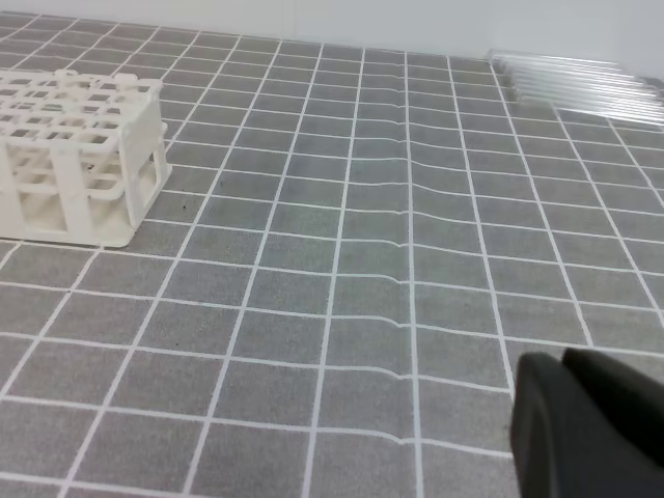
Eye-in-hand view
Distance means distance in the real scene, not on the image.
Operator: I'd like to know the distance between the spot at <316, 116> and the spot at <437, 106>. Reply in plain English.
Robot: Between the spot at <316, 116> and the spot at <437, 106>, the distance is 11.9 cm.
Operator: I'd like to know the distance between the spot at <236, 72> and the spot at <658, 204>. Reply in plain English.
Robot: Between the spot at <236, 72> and the spot at <658, 204>, the distance is 39.9 cm.
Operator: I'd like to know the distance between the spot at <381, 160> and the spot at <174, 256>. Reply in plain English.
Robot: Between the spot at <381, 160> and the spot at <174, 256>, the distance is 19.6 cm.
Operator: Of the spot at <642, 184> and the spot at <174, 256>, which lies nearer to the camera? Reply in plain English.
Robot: Out of the spot at <642, 184> and the spot at <174, 256>, closest to the camera is the spot at <174, 256>.
